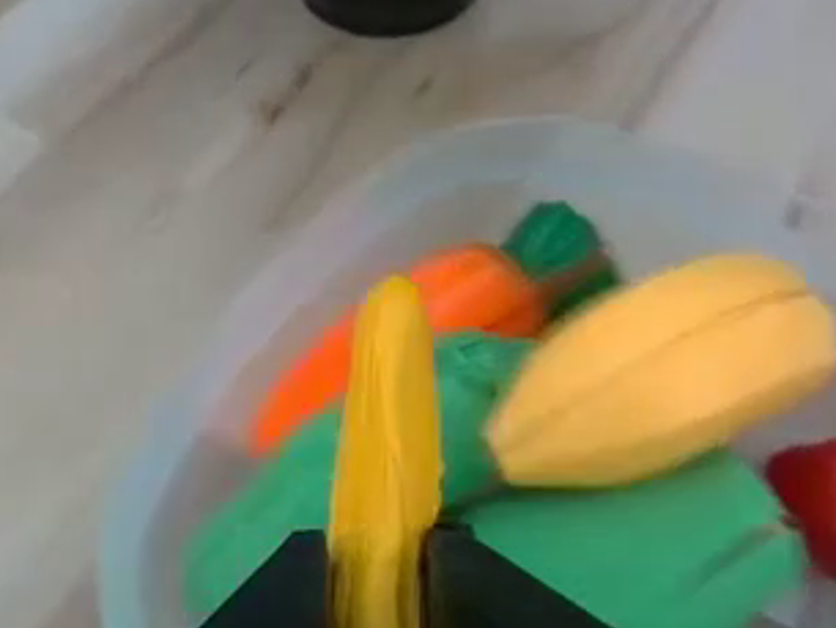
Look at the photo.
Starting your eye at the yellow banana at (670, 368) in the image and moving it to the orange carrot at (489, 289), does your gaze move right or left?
Left

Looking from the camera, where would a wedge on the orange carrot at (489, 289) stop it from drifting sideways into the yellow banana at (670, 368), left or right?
Right

